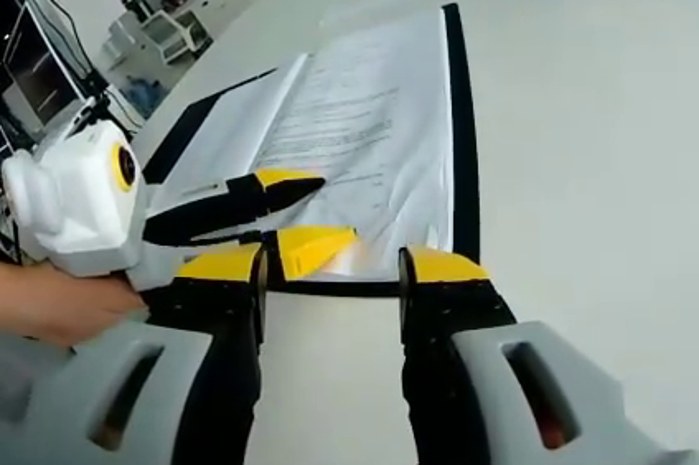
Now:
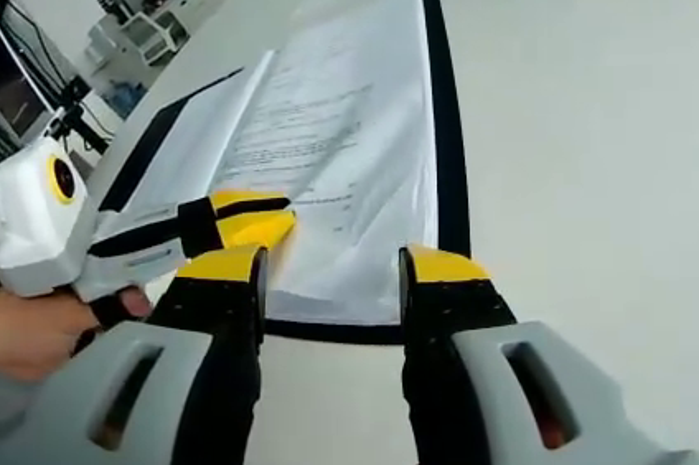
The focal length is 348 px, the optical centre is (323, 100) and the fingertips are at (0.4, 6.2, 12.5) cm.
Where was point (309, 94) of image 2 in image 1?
[341, 94]
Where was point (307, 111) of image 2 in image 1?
[340, 108]
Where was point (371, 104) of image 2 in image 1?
[399, 105]
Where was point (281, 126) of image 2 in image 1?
[316, 120]
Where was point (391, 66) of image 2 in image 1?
[416, 74]
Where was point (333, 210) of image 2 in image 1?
[369, 187]
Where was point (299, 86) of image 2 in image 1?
[331, 87]
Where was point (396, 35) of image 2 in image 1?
[421, 46]
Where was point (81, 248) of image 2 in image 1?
[138, 234]
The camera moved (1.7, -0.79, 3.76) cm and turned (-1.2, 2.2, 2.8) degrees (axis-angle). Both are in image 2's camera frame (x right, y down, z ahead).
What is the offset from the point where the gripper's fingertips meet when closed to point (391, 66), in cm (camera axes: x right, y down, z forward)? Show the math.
In image 1: (416, 74)
Lens distortion: too large to triangulate
Depth ≈ 26.3 cm
Right of the camera = (x - centre x) · depth / focal length = (391 - 323) · 26.3 / 348 = 5.1 cm
Down from the camera = (y - centre y) · depth / focal length = (66 - 100) · 26.3 / 348 = -2.6 cm
From the fingertips = (right, down, depth) - fingertips = (5.1, -2.6, 26.3) - (0.4, 6.2, 12.5) = (4.7, -8.8, 13.8) cm
Between the fingers? no
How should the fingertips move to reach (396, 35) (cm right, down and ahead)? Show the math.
In image 1: (421, 46)
Lens distortion: small
Without the rotation = (421, 46) rotated by (1.2, -2.2, -2.8) degrees = (404, 35)
Disparity in x = 404 - 396 = 8 px, too small to triangulate
Depth ≈ 29.5 cm
Right of the camera = (x - centre x) · depth / focal length = (396 - 323) · 29.5 / 348 = 6.2 cm
Down from the camera = (y - centre y) · depth / focal length = (35 - 100) · 29.5 / 348 = -5.5 cm
From the fingertips = (right, down, depth) - fingertips = (6.2, -5.5, 29.5) - (0.4, 6.2, 12.5) = (5.8, -11.7, 17.0) cm
Between the fingers? no
